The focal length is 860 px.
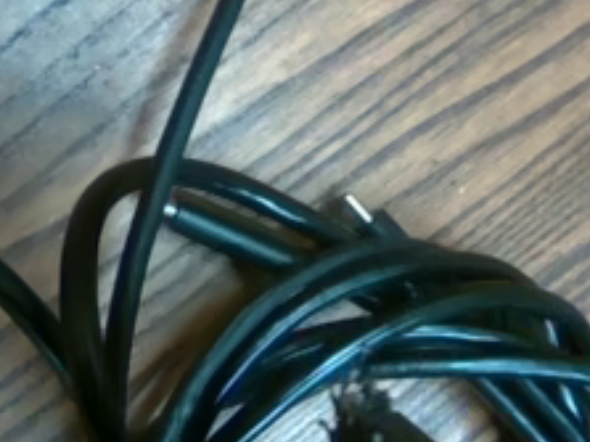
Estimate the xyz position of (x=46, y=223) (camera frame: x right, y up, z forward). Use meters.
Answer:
(-0.045, -0.001, 0.152)

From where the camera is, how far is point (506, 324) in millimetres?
169

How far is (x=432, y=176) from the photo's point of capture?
177mm

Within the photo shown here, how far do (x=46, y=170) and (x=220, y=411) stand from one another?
0.052m

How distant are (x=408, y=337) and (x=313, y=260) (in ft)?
0.072

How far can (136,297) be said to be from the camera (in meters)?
0.144

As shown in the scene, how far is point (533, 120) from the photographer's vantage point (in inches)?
7.21

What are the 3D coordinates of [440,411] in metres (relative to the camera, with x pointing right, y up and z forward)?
(0.027, -0.037, 0.182)

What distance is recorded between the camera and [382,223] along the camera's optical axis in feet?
0.564

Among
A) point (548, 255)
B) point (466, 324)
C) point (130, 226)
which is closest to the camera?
point (130, 226)

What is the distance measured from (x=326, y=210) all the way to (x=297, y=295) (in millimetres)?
24

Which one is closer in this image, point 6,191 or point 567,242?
point 6,191

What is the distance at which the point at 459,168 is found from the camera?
0.179 m

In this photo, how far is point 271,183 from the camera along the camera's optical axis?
166mm

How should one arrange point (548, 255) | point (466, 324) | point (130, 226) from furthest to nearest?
1. point (548, 255)
2. point (466, 324)
3. point (130, 226)

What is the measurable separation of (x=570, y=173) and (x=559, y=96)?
0.052 ft

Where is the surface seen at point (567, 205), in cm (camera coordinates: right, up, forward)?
(5.4, 0.4, 18.8)

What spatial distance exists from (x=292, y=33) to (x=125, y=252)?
0.054 metres

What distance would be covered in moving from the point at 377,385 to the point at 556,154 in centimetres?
5.9

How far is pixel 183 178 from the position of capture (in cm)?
15.4

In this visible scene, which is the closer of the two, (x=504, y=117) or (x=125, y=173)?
(x=125, y=173)

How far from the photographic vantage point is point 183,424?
0.146 metres

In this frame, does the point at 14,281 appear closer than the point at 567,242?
Yes
